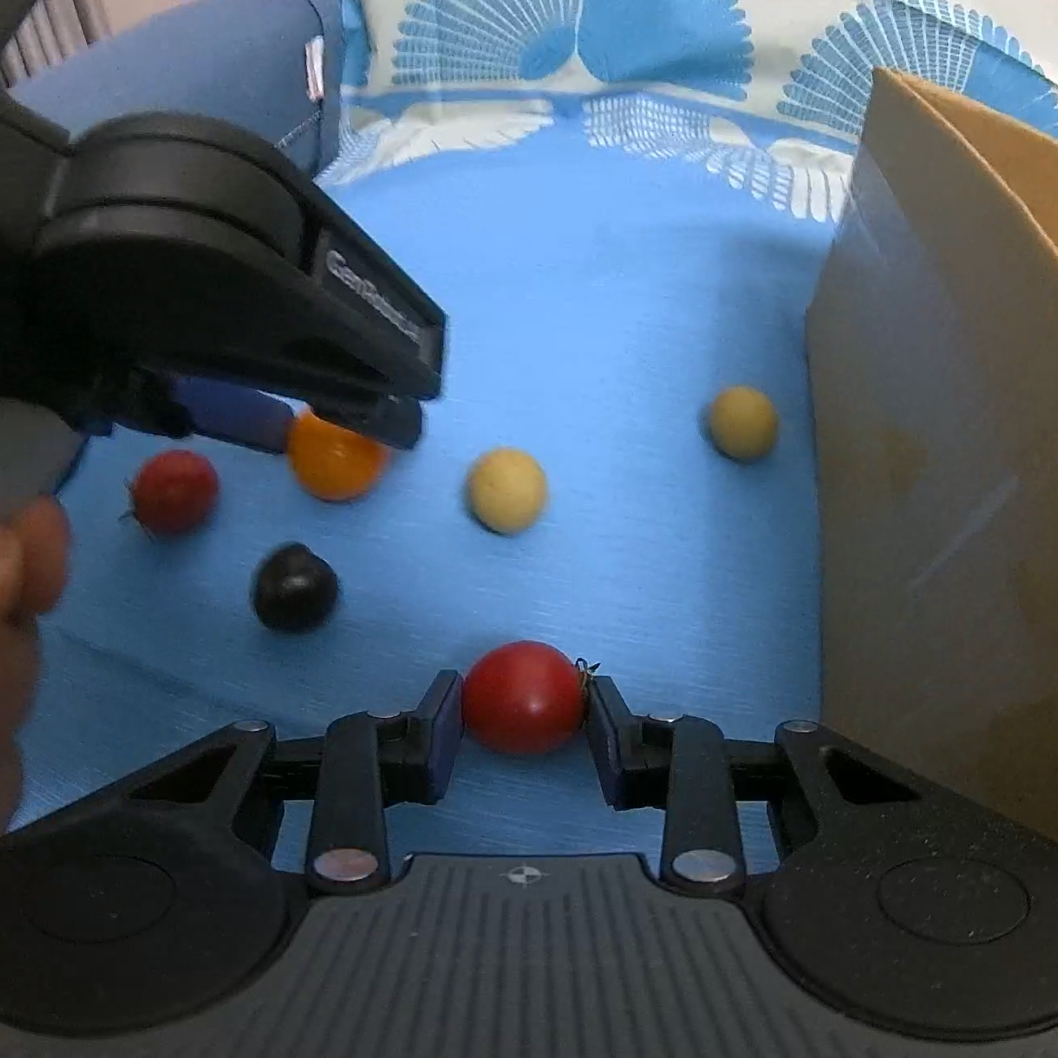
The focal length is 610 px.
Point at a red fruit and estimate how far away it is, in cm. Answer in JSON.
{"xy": [521, 699], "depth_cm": 13.0}
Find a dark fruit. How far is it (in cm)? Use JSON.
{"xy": [295, 589], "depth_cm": 17.2}
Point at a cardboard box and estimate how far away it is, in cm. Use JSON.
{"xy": [995, 317], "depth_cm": 9.6}
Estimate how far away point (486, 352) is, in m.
0.25
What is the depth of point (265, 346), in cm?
9.1
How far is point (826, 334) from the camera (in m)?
0.22
